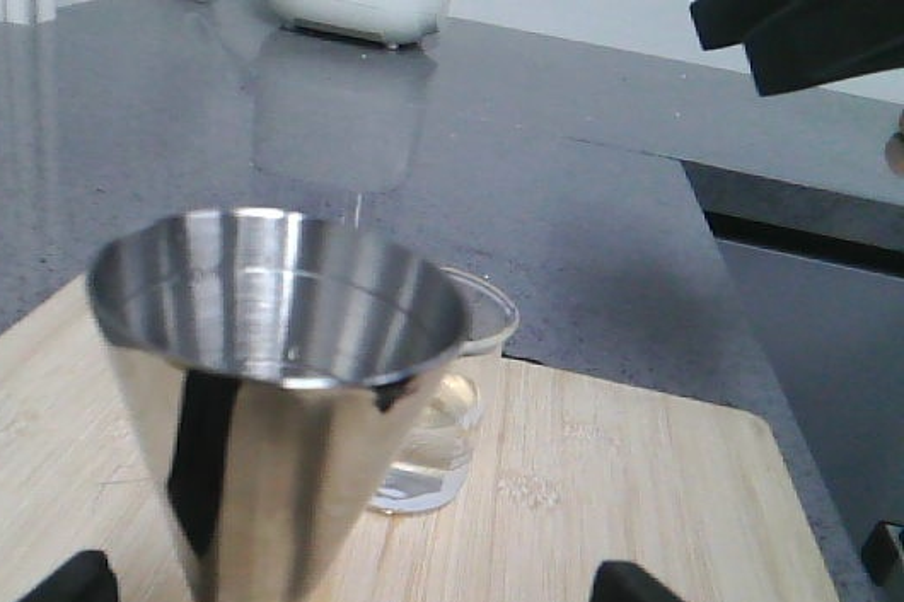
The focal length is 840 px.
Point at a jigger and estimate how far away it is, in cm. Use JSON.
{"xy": [280, 341], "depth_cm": 12.6}
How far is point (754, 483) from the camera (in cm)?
28.5
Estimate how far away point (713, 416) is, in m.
0.319
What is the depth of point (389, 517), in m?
0.241
